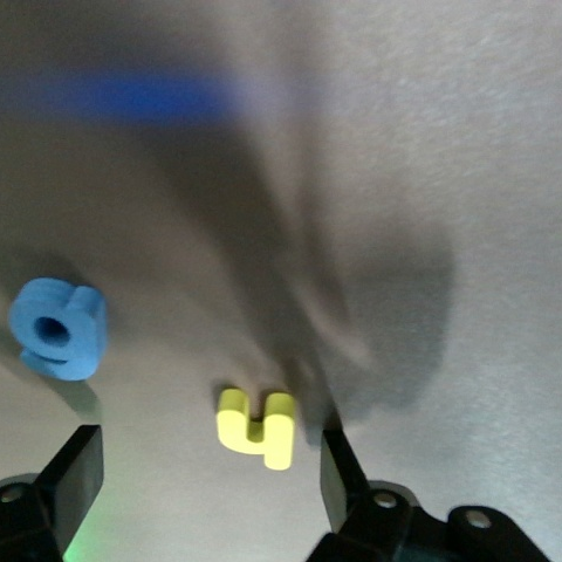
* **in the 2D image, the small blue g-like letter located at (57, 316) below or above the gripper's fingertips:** Above.
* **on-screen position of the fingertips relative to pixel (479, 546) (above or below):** Above.
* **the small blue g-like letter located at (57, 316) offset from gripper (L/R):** Left 0.035 metres.
